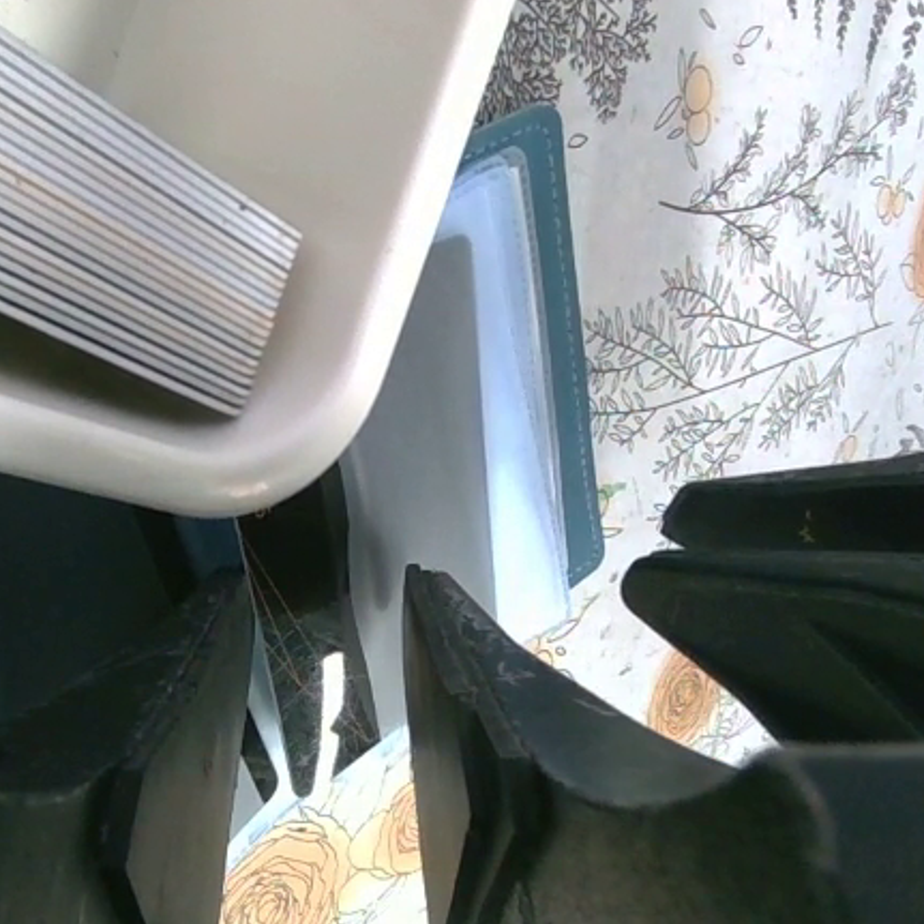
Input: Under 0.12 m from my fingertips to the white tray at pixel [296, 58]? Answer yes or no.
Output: yes
